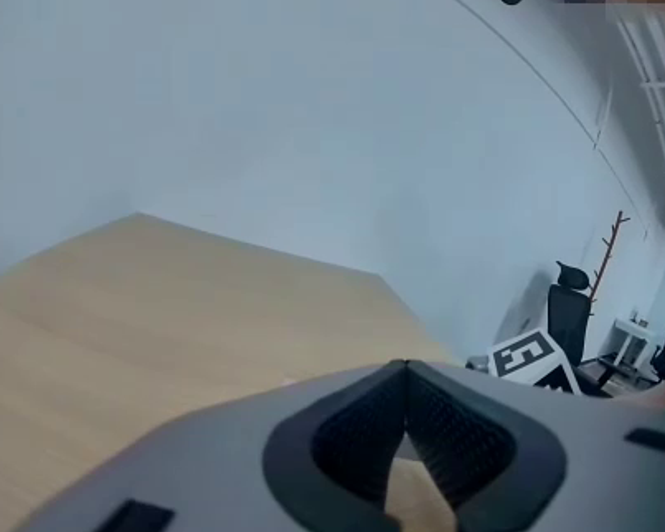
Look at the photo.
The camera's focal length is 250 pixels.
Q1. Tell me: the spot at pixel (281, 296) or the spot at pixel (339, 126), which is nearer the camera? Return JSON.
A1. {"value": "spot at pixel (281, 296)"}

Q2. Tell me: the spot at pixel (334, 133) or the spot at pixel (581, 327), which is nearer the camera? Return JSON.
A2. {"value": "spot at pixel (334, 133)"}

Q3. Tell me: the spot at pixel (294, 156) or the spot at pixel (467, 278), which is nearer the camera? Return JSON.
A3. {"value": "spot at pixel (294, 156)"}

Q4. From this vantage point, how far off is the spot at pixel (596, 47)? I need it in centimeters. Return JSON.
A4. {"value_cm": 70.9}

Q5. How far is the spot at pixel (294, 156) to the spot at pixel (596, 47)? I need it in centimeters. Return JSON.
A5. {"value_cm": 228.0}

